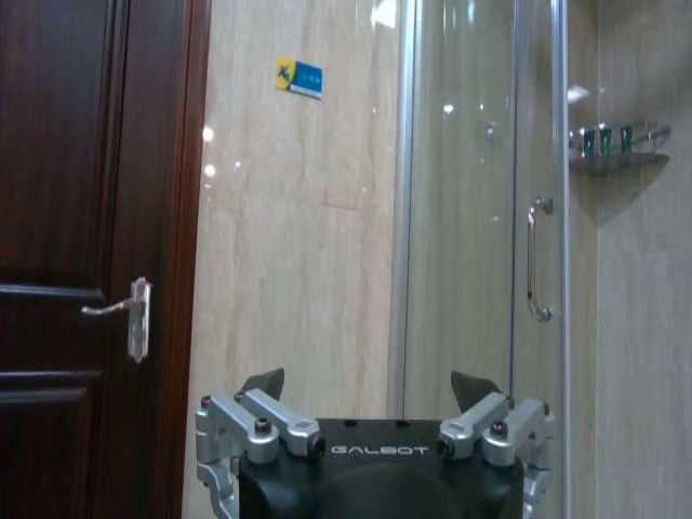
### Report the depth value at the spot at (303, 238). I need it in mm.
858

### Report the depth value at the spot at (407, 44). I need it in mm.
973

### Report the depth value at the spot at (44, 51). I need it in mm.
777

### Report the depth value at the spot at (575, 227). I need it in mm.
1227

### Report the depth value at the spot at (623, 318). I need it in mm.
1192

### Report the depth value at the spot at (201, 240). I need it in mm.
782

